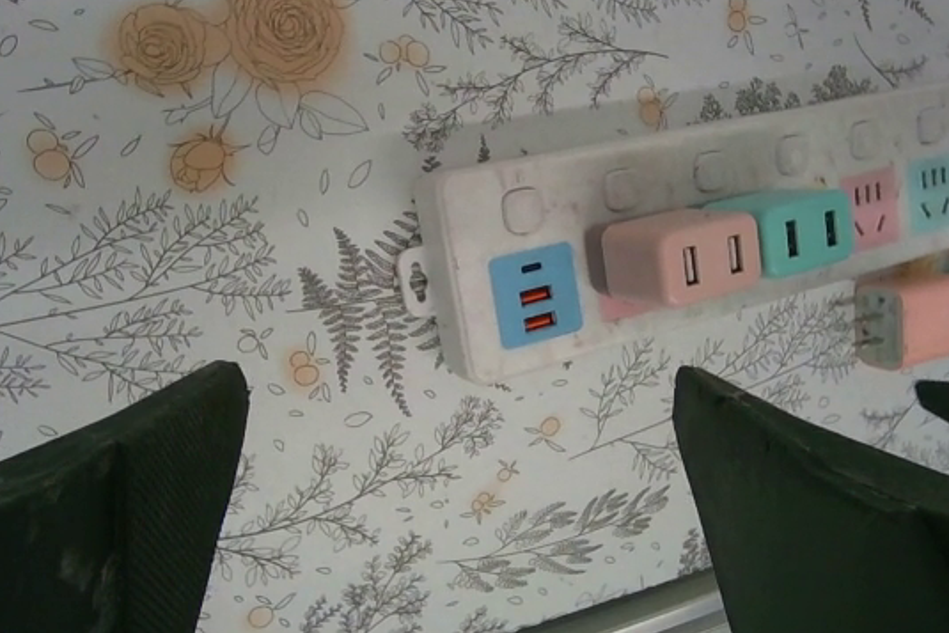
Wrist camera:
Input: Setting something down next to the pink plug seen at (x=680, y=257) but not between the pink plug and the socket strip, which side of the pink plug should it go, right or left?
Output: right
Input: Pushing the socket strip away from the pink plug: left or right, camera view?
Output: left
